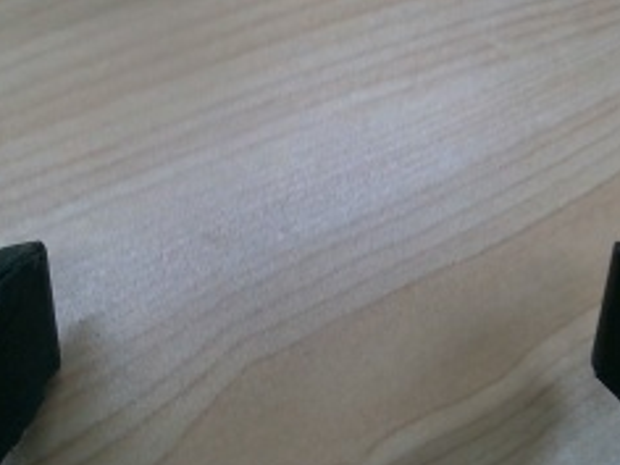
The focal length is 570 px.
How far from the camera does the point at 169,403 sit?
9.6 centimetres

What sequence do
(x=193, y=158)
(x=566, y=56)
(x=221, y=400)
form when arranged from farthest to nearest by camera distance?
(x=566, y=56) > (x=193, y=158) > (x=221, y=400)

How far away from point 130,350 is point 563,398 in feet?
0.26

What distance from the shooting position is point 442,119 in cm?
13.1

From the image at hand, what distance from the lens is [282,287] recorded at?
10.8cm

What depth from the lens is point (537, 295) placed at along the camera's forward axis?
0.12 meters

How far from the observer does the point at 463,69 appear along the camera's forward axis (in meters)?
0.14

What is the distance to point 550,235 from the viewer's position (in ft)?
0.40

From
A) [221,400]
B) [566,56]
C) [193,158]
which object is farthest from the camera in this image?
[566,56]

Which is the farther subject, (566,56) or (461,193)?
(566,56)

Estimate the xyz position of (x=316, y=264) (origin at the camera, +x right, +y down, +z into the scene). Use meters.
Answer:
(0.001, 0.006, 0.111)

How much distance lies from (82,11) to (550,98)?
11.3 cm

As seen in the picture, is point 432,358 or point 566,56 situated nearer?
point 432,358

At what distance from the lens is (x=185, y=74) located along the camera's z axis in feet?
0.42

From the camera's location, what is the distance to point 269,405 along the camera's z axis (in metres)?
0.10

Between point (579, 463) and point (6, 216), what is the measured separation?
0.11 meters

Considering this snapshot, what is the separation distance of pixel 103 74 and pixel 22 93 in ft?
0.06

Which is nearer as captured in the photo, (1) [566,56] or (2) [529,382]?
(2) [529,382]

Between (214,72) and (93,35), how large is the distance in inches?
1.18

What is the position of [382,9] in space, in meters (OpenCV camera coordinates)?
(0.018, -0.056, 0.144)

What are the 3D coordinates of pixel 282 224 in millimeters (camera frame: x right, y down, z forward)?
(-6, -2, 114)

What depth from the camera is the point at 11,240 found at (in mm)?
104

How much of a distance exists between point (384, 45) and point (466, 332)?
71mm
